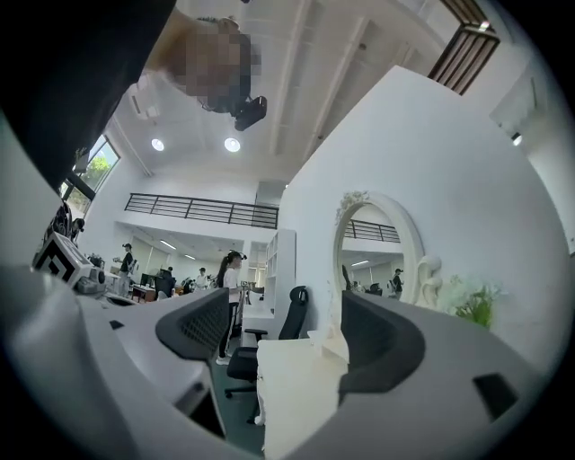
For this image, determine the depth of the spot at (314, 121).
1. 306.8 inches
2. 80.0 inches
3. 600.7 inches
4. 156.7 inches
4.
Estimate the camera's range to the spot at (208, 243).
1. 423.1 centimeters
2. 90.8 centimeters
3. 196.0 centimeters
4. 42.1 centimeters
1.
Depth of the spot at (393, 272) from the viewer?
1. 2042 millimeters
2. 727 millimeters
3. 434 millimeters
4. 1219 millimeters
3.
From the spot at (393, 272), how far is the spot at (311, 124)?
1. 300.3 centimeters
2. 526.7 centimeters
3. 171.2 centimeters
2.
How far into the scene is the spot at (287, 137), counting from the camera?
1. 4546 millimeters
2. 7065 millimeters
1.
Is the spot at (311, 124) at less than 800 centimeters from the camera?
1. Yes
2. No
1.
